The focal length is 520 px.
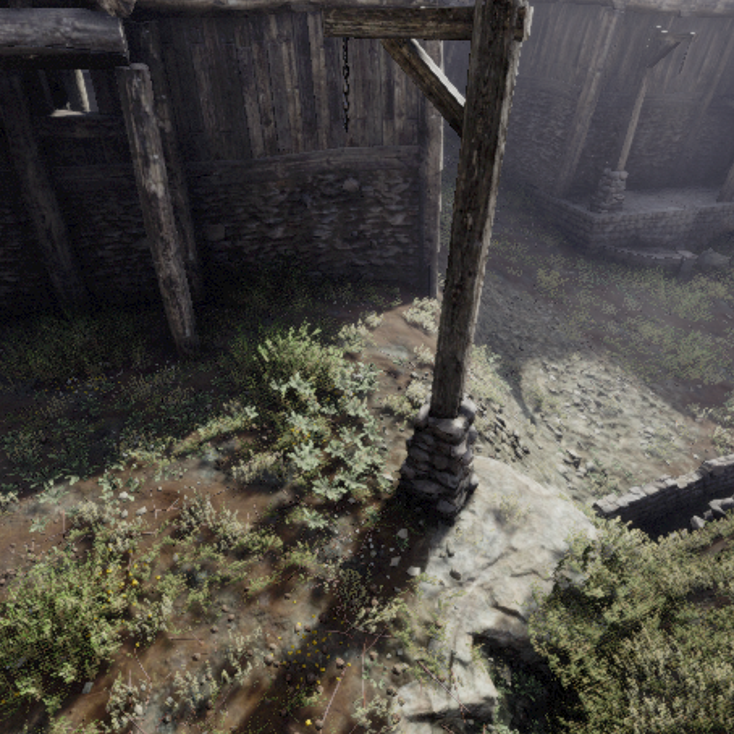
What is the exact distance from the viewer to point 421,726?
4148 mm

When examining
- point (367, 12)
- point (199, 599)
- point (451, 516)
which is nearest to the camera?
point (367, 12)

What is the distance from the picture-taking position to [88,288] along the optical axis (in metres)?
9.61

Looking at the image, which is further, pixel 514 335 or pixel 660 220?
pixel 660 220

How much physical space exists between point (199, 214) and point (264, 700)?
8.09 m

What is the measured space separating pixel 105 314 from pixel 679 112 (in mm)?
19269

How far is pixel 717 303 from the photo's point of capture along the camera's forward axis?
613 inches

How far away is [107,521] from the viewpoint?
5.61 meters

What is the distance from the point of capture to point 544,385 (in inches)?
468

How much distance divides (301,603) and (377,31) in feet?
16.1

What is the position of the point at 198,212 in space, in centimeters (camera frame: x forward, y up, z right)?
(957, 281, -310)

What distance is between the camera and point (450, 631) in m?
4.81

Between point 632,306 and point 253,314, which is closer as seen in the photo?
point 253,314

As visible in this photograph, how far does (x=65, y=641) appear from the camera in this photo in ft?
14.6

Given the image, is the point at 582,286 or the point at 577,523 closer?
the point at 577,523

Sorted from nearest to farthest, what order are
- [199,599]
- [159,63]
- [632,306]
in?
1. [199,599]
2. [159,63]
3. [632,306]

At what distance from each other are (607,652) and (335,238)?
328 inches

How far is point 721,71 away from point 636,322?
33.5 feet

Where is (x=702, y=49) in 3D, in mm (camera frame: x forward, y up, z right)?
(17124, 10071, 10655)

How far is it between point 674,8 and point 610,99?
8.99ft

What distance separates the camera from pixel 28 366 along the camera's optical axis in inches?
301

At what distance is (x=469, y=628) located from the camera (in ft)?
16.0

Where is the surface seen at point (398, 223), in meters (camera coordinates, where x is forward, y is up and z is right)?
(10.77, 2.91, 0.63)
